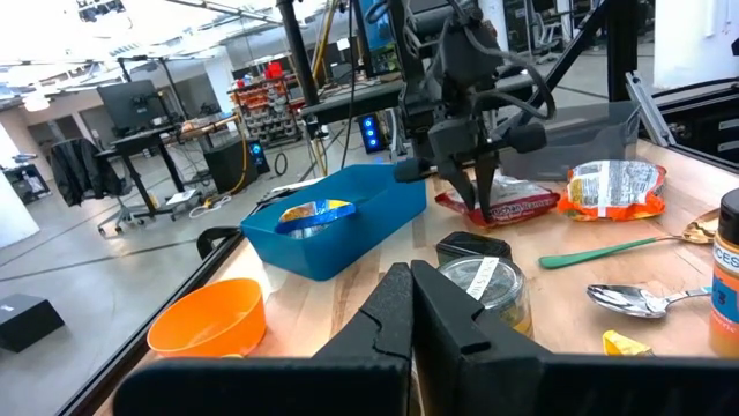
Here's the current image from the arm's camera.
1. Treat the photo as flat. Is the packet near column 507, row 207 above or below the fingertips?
In the photo, the packet near column 507, row 207 is above the fingertips.
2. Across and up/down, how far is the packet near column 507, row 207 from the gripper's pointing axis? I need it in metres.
Go 0.162m to the right and 0.103m down.
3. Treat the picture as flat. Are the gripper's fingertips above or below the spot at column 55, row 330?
The gripper's fingertips appear above the spot at column 55, row 330 in the picture.
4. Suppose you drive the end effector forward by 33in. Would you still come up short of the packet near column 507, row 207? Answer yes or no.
no
